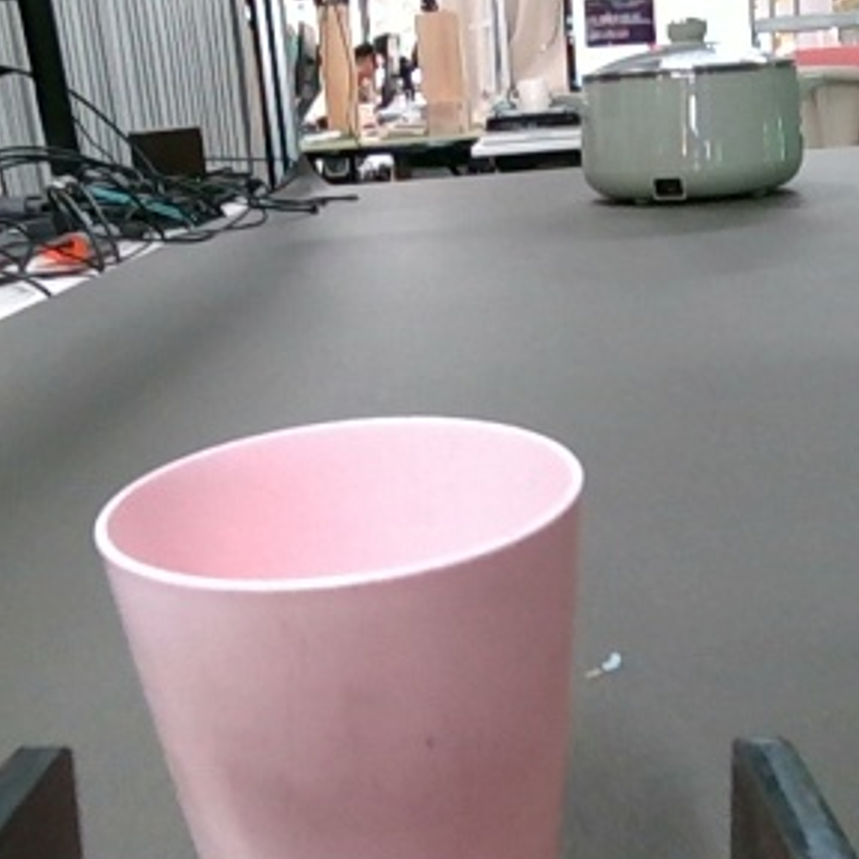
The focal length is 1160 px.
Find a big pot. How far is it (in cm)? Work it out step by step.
Location: (693, 120)
Edges: (586, 113), (797, 113)
Span in pixels = 797 − 586 = 211 px
Real span ≈ 22.7 cm
Depth = focal length × real span / span in pixels = 1160 × 22.7 / 211 = 124.8 cm
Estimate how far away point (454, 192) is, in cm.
159.9
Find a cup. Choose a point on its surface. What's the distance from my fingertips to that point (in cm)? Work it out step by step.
Where the fingertips would meet: at (414, 824), depth ≈ 16.4 cm
Cup: at (347, 598), depth ≈ 15.0 cm
Ahead = object depth − fingertip depth = 15.0 − 16.4 = -1.4 cm
Right of the fingertips ≈ -0.8 cm
Down from the fingertips ≈ -3.5 cm
Total distance = √(ahead² + right² + down²) = √((-1.4)² + (-0.8)² + (-3.5)²) = 3.9 cm
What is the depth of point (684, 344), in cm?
61.1
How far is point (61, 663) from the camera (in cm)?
31.2
